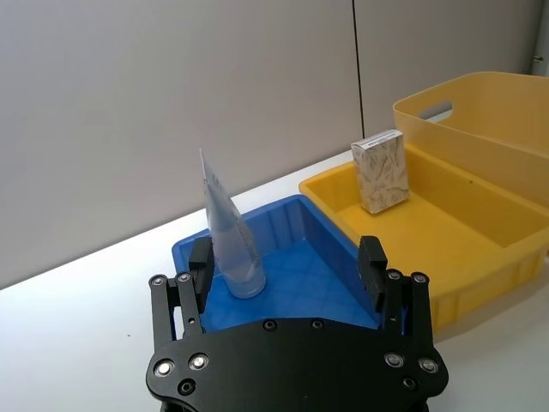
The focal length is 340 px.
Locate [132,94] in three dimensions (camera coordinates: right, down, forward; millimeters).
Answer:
(-177, -140, 420)

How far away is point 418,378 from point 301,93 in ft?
1.59

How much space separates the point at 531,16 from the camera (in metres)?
0.67

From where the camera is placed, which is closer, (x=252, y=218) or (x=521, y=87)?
(x=252, y=218)

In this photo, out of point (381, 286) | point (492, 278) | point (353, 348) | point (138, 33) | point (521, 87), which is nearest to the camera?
point (353, 348)

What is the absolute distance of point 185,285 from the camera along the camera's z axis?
0.15 m

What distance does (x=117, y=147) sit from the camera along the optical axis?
0.44m

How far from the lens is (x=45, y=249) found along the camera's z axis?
46.2 centimetres

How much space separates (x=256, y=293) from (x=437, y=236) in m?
0.22

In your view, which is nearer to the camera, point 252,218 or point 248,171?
point 252,218

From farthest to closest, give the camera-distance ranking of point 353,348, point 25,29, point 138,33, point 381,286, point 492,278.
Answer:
point 138,33
point 25,29
point 492,278
point 381,286
point 353,348

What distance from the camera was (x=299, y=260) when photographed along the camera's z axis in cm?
39.4

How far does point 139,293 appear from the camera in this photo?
1.344ft

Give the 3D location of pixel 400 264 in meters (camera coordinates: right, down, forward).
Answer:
(0.139, 0.064, 0.371)

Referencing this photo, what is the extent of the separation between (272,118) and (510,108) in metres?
0.36

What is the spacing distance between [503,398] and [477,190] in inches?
8.05

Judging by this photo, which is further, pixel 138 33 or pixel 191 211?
pixel 191 211

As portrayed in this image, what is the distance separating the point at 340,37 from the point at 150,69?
28.7cm

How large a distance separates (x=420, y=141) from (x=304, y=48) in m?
0.21

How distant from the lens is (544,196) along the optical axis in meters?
0.31

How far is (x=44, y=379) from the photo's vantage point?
1.074 feet

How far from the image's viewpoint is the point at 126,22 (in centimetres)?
38.3

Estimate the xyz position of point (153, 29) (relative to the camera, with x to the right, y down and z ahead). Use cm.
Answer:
(-14.3, -21.0, 39.7)
